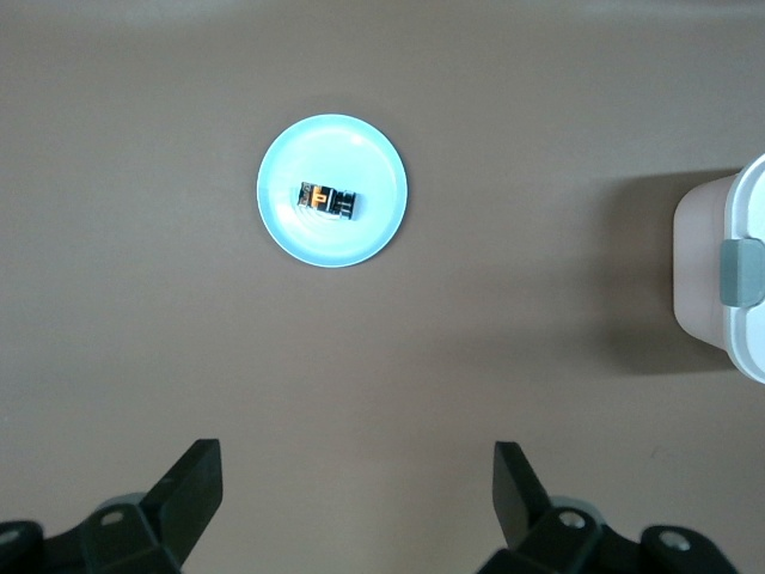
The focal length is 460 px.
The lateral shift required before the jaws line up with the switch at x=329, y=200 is 2.3 inches left.
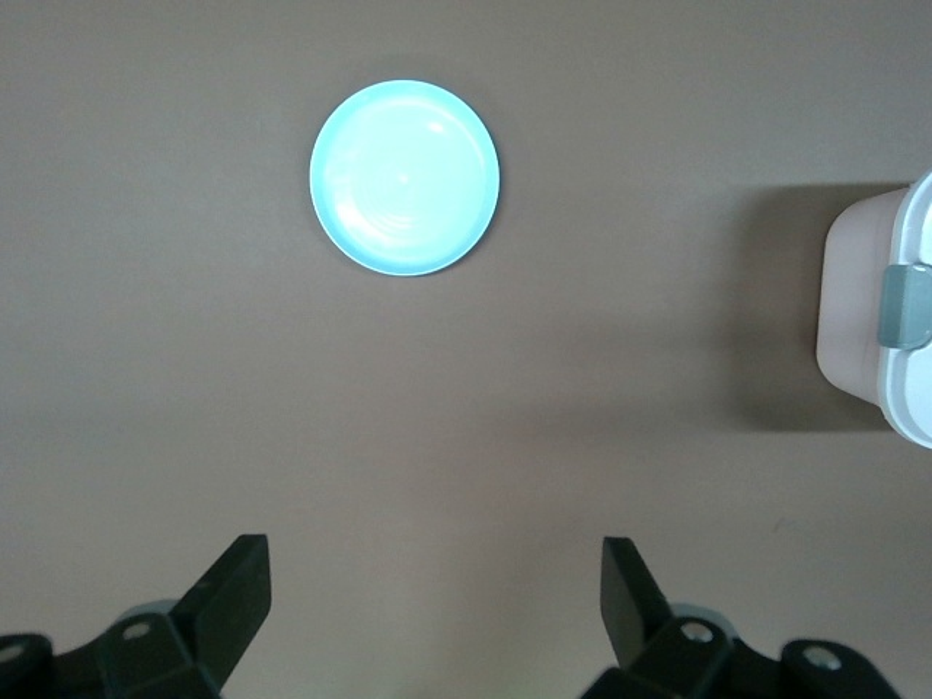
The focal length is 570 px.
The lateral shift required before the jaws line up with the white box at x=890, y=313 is 13.3 inches right.
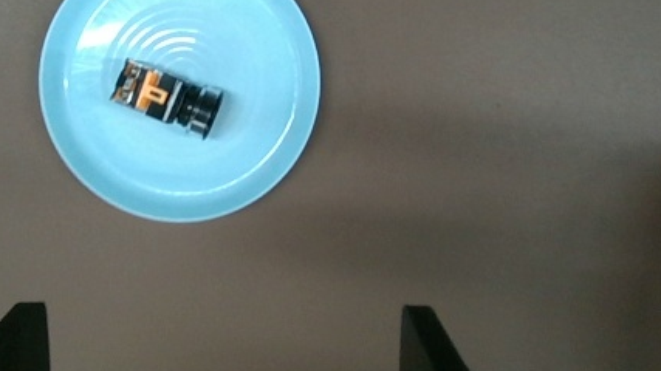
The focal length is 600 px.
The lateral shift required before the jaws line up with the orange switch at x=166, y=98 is 2.0 inches left.
